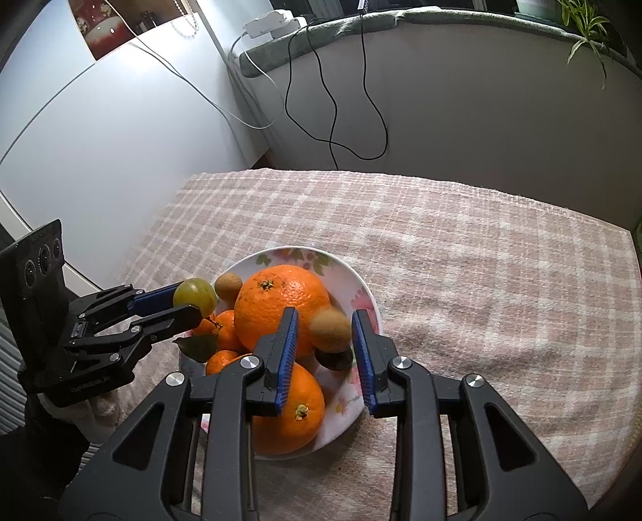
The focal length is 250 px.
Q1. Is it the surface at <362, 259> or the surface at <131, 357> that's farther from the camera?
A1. surface at <362, 259>

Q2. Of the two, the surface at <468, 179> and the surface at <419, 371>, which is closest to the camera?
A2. surface at <419, 371>

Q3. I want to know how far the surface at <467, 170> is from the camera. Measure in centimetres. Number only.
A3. 48.8

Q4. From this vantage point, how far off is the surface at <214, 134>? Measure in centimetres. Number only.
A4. 55.8

